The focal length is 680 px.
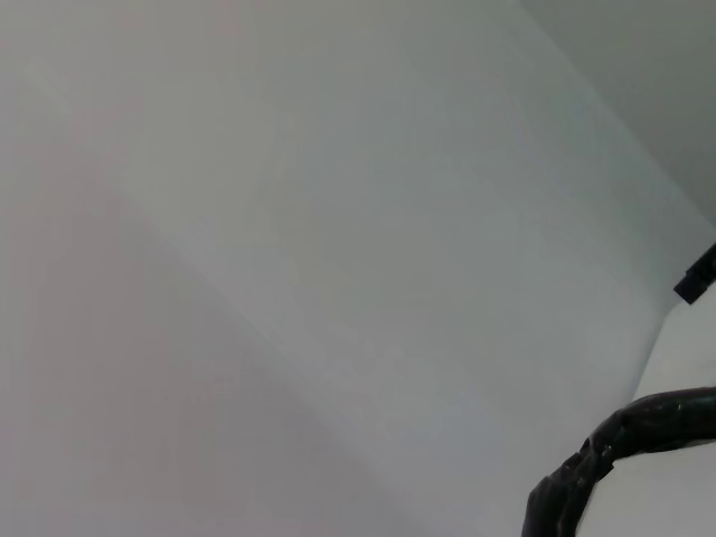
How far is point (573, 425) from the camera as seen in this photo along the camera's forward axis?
0.602 m

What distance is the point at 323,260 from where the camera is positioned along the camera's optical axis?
0.494 meters

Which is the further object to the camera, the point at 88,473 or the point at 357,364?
the point at 357,364

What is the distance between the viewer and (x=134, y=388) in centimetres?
37.0

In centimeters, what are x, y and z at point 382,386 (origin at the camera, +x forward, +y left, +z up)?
(47.7, -2.2, -8.1)

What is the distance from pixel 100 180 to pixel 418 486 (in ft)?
0.929

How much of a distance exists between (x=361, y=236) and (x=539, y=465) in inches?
9.13

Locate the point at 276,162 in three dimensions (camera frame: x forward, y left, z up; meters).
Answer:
(0.505, 0.055, 0.081)

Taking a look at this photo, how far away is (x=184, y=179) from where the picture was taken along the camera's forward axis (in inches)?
17.68

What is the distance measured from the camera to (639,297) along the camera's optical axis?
29.73 inches

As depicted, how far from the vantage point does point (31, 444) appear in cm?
32.8

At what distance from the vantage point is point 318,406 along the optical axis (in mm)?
435

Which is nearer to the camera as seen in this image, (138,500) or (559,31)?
(138,500)

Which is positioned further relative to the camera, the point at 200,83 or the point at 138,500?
the point at 200,83

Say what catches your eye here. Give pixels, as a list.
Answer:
- handle (627, 441)

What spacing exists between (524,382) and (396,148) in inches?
9.11

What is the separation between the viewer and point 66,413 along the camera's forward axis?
34.4 centimetres

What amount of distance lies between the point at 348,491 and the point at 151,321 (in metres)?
0.158
